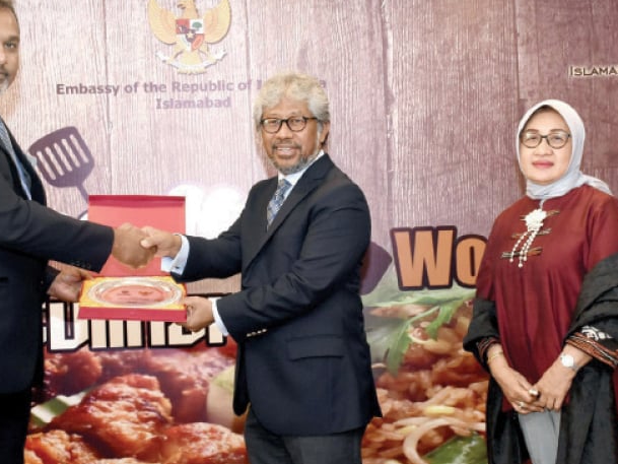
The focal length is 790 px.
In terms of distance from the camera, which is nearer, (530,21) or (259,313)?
(259,313)

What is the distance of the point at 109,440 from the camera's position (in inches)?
127

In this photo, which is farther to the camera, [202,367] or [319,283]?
[202,367]

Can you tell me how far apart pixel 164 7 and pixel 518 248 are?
5.78ft

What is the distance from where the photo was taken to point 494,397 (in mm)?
2516

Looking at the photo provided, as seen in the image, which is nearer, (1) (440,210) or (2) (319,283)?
(2) (319,283)

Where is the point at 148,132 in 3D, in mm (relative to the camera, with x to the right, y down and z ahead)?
(-667, -414, 3250)

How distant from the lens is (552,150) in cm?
247

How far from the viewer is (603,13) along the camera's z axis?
11.3 feet

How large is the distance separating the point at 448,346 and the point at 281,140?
136cm

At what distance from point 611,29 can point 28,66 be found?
2479mm

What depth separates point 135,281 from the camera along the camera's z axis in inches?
98.0

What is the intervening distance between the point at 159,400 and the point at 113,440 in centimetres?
25

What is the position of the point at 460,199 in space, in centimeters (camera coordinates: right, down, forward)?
(65, -14, 339)

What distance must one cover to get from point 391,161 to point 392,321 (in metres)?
0.68

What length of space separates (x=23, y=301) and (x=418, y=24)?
2.05 m

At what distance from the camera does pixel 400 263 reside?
3363 millimetres

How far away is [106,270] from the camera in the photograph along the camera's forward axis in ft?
8.33

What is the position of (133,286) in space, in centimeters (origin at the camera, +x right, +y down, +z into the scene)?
(-55, 17, 246)

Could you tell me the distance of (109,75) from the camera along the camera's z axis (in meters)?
3.22

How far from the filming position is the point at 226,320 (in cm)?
237
